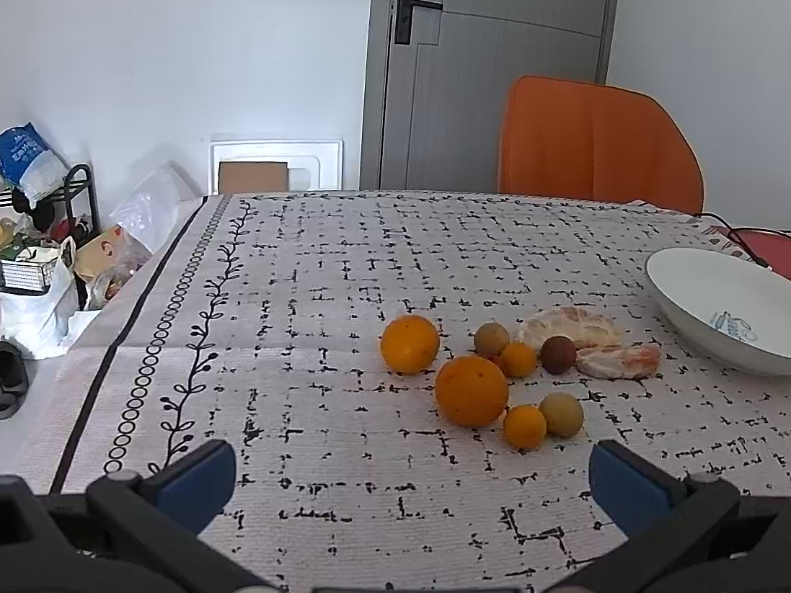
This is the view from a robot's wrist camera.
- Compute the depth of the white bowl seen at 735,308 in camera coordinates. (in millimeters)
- 464 mm
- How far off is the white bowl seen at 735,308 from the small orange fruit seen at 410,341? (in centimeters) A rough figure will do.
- 34 cm
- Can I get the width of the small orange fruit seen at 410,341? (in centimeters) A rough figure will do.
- 4 cm
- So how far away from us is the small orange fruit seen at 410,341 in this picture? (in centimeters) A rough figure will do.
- 34 cm
